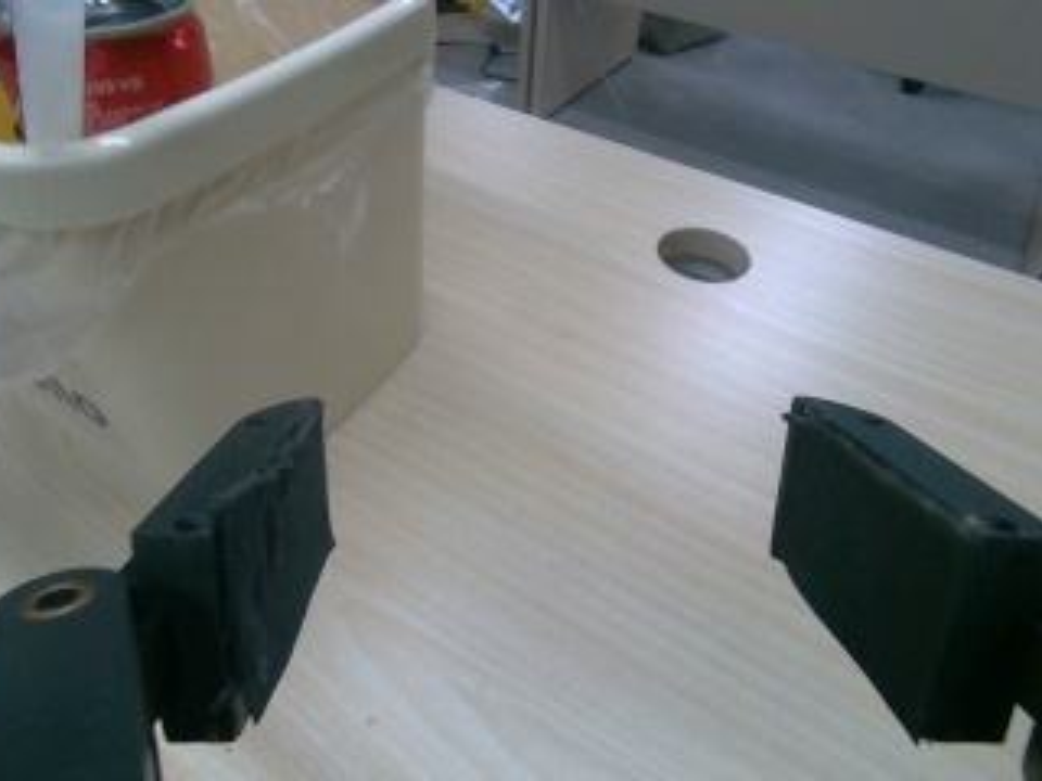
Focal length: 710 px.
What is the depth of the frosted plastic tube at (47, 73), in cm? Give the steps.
True span ≈ 1.2 cm
Opposite edges: (21, 73), (83, 73)
Span in the image = 83 - 21 = 62 px
Depth = focal length · true span / span in the image = 710 · 1.2 / 62 = 13.7 cm
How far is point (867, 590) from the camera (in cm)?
8.0
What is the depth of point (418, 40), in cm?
22.5
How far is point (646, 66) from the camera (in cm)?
203.6
